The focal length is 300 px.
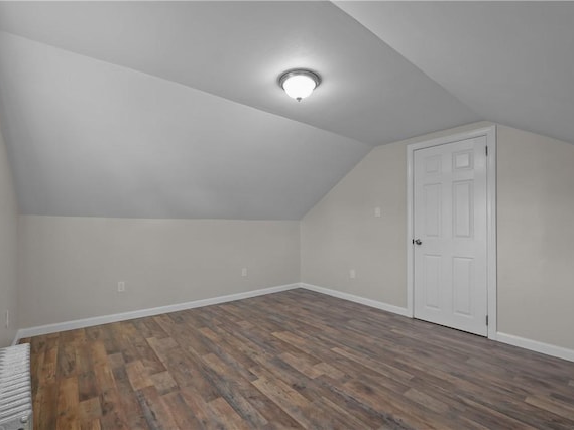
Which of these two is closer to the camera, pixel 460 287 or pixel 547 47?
pixel 547 47

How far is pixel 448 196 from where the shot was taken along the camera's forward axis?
3425 millimetres

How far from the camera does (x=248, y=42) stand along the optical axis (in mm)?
1840

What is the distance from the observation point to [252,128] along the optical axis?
10.3 feet

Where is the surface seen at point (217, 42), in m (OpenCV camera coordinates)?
(-0.43, -1.05, 1.84)

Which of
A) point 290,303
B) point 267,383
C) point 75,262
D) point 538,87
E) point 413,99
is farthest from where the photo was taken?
point 290,303

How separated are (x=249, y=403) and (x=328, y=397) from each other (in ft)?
1.70

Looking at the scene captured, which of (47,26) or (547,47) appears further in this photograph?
(47,26)

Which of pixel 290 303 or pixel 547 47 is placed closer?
pixel 547 47

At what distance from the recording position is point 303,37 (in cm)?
179

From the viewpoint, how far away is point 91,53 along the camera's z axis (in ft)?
6.58

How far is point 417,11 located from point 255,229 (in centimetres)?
379

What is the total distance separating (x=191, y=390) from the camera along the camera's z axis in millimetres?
2078

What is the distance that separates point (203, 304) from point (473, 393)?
3.18m

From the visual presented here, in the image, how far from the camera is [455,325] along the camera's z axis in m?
3.34

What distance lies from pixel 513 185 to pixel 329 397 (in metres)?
2.59

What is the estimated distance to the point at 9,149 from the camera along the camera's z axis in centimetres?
248

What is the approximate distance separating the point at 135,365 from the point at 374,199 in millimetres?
3317

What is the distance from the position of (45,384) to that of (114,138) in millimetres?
1988

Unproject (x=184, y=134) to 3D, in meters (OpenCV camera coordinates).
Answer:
(-1.00, -0.78, 2.93)

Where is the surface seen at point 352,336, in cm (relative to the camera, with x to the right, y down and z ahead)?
(66, 124, 309)

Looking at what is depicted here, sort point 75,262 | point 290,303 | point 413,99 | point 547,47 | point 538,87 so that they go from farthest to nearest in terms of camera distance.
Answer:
1. point 290,303
2. point 75,262
3. point 413,99
4. point 538,87
5. point 547,47

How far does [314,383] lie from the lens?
7.18 ft
